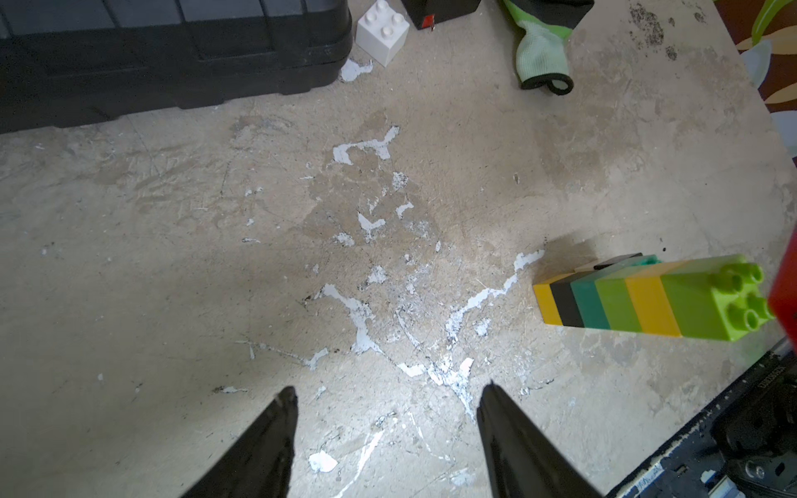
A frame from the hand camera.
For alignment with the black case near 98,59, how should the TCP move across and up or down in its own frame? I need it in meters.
Left by 0.143 meters / up by 0.102 meters
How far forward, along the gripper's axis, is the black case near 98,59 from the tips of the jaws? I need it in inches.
3.8 inches
